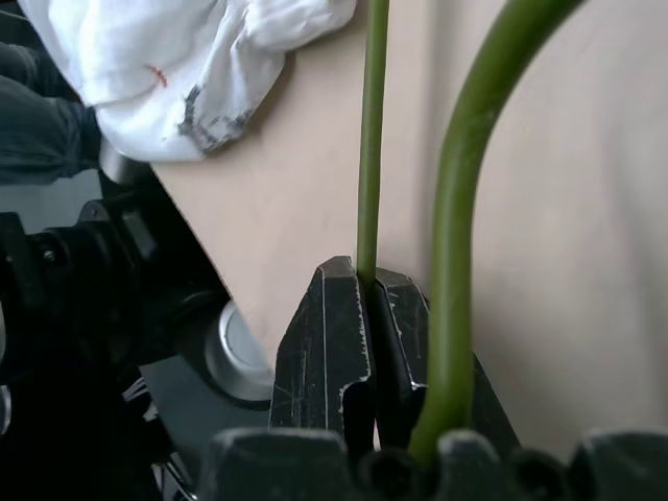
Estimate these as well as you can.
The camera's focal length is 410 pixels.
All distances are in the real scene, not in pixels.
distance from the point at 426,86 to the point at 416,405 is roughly 68 millimeters
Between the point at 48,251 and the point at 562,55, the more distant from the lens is the point at 48,251.
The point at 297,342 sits 67 millimeters from the camera.
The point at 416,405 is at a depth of 60 millimeters.
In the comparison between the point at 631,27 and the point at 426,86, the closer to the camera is the point at 631,27.
